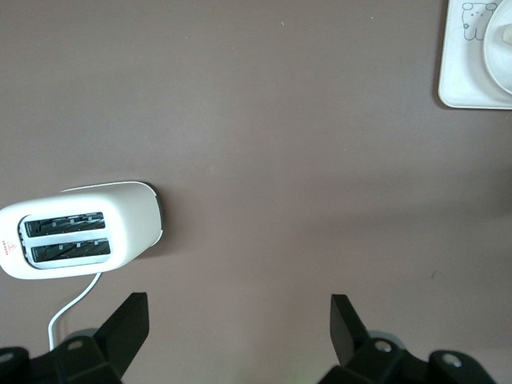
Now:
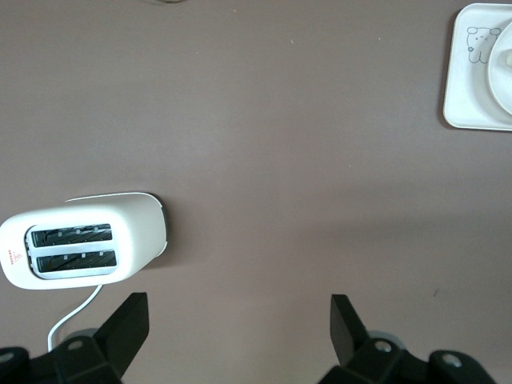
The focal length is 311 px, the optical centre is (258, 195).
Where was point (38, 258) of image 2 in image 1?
[32, 248]
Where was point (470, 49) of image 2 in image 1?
[465, 26]
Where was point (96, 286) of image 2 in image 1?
[94, 275]
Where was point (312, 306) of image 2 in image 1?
[309, 290]
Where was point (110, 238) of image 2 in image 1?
[103, 226]
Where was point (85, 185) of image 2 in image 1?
[78, 175]
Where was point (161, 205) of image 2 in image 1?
[155, 193]
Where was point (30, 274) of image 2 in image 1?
[25, 264]
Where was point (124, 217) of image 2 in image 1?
[117, 206]
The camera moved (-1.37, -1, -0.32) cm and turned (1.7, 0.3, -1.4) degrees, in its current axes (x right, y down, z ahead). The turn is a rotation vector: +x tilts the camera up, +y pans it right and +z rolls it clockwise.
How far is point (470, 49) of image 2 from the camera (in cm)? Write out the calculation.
In image 1: (465, 26)
Lens distortion: small
Without the rotation = (465, 26) rotated by (-1.7, -0.3, 1.4) degrees = (463, 43)
Parallax in x = 463 - 470 = -7 px, too small to triangulate
Estimated depth: about 57.1 cm
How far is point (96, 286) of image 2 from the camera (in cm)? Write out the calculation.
In image 1: (94, 275)
Lens distortion: small
Without the rotation = (94, 275) rotated by (-1.7, -0.3, 1.4) degrees = (89, 281)
Parallax in x = 89 - 96 = -7 px, too small to triangulate
Estimated depth: about 65.0 cm
